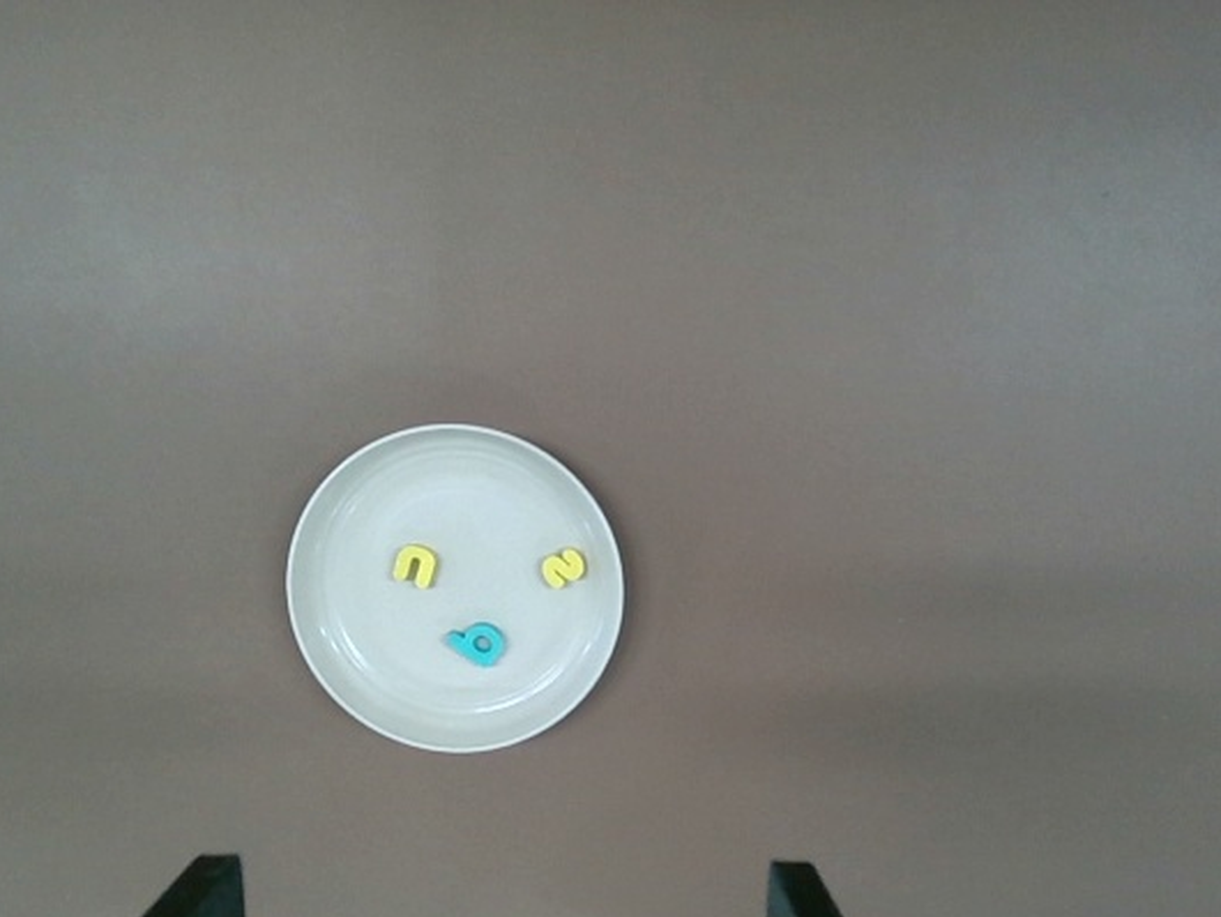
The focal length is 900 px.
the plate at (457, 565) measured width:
19.9 cm
